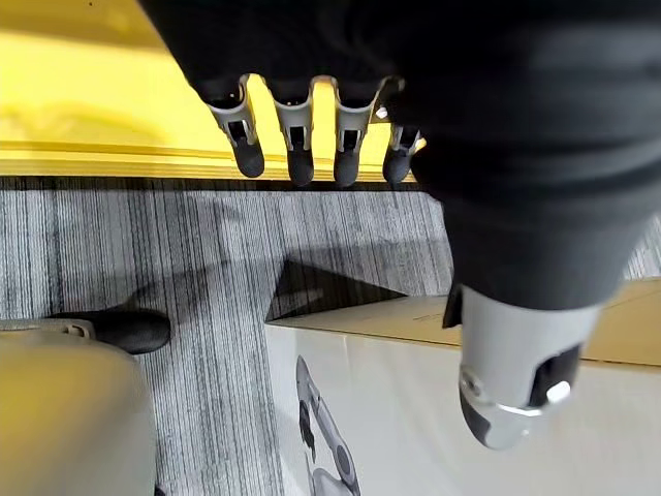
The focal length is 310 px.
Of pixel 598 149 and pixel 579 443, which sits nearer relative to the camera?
pixel 598 149

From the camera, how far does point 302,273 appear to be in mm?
623

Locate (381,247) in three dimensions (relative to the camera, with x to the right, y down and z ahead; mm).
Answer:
(94, -18, 716)

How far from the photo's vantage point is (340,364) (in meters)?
0.304

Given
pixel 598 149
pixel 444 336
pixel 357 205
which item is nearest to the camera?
pixel 598 149

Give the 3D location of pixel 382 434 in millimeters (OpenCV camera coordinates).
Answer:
(34, 145, 250)

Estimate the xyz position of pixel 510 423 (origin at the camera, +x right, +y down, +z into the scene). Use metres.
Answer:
(0.043, 0.043, 0.078)

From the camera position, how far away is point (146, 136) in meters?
0.377

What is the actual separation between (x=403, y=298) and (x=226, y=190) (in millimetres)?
424

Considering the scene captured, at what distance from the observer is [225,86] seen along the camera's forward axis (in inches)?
3.50

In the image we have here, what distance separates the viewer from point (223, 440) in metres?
0.507

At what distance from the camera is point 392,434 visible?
9.39 inches

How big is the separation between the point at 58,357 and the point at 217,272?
43.5 cm

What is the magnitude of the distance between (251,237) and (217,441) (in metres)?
0.354

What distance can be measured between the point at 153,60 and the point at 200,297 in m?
0.355

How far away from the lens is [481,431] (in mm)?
85

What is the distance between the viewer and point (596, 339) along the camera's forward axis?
0.146 metres

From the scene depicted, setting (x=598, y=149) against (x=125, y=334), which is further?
(x=125, y=334)

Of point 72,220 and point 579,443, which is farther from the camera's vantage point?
point 72,220

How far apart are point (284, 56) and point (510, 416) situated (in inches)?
3.96

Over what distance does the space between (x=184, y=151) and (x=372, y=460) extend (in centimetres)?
40.6

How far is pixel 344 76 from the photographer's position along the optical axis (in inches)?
2.88

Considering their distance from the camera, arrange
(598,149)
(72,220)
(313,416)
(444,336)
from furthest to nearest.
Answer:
(72,220), (313,416), (444,336), (598,149)
